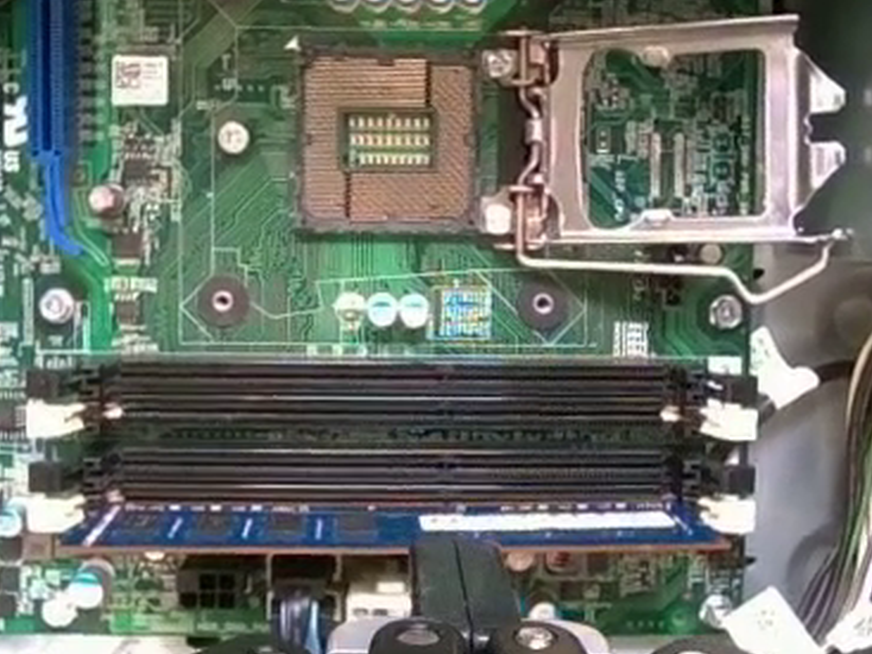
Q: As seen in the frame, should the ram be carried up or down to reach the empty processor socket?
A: up
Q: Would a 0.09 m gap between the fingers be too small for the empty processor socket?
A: no
